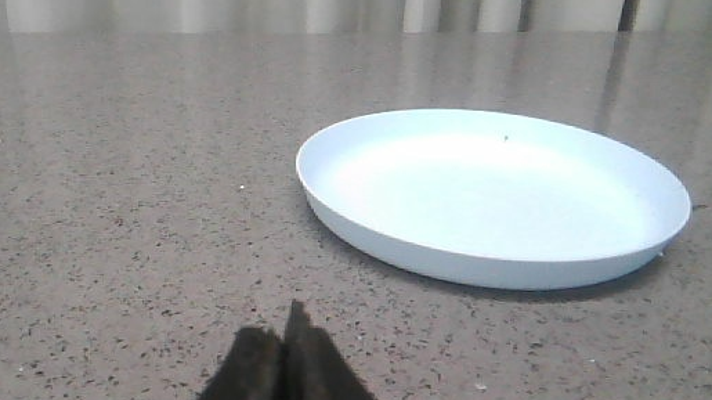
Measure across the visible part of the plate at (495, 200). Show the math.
Real span ≈ 17.1 cm
Opposite edges: (297, 171), (682, 226)
Apparent span = √((682 − 297)² + (226 − 171)²) = 389 px
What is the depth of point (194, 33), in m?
0.717
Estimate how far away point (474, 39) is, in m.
0.712
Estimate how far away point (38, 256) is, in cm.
29.3
